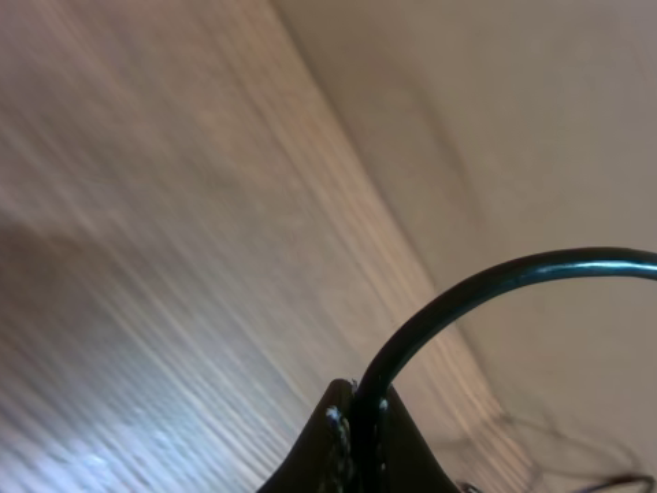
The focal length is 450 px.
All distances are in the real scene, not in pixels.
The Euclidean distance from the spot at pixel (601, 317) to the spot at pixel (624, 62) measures 5.8 in.
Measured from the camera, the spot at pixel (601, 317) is 10.0 in away.
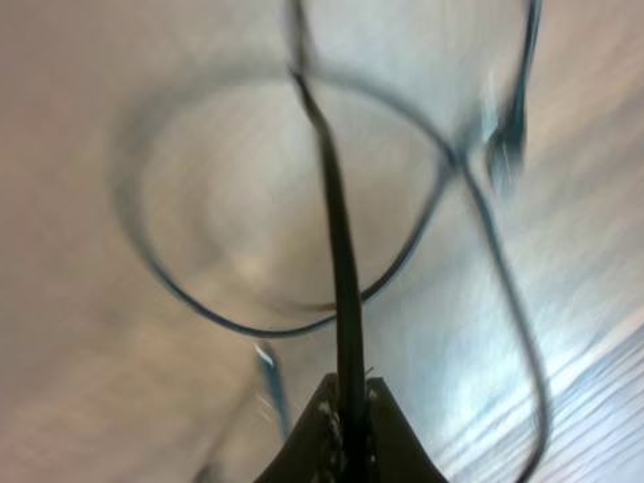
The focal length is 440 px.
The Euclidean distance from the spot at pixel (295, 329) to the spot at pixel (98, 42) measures 7.3 in.
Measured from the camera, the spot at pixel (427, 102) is 8.8 in away.
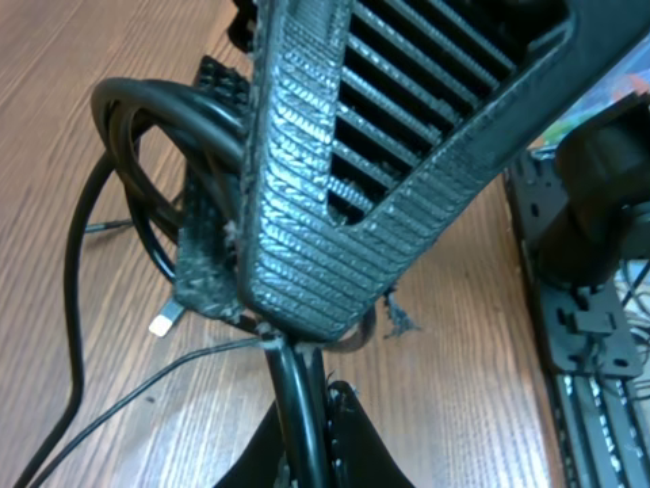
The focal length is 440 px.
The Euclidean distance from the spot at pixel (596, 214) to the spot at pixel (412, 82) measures 10.6 in.
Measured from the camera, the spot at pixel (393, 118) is 2.4 in away.
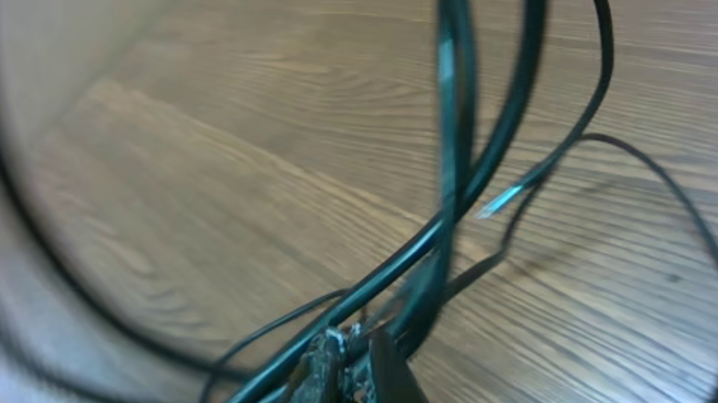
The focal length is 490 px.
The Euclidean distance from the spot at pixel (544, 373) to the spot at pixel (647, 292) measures 3.1 in.
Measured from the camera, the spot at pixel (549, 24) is 17.5 in away.
